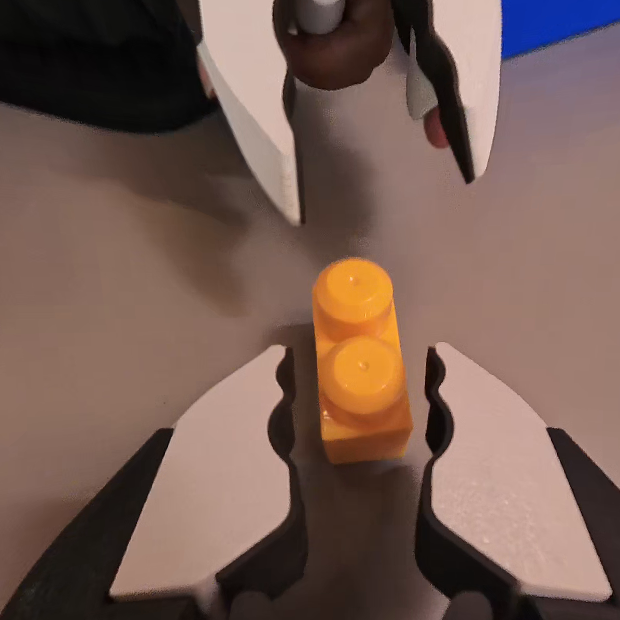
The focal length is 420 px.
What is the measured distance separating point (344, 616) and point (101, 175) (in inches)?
10.46

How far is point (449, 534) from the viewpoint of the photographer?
0.202 feet

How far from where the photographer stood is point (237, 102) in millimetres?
140

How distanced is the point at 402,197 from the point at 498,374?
116 mm

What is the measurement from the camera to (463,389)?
0.326ft

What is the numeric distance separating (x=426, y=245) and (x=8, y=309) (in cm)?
21.2

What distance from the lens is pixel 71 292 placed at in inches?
9.07

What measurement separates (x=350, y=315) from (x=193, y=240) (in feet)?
0.433

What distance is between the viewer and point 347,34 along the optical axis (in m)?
0.198

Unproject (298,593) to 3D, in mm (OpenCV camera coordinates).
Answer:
(-4, 105, 140)

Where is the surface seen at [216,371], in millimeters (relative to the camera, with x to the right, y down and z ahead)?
(-41, 31, 196)

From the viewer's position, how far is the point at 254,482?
0.076m

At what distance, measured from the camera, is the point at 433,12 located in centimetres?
13.7

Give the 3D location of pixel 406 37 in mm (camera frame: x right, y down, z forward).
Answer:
(40, -104, 180)

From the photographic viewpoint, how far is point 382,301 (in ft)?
0.457

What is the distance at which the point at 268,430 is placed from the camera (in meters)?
0.090
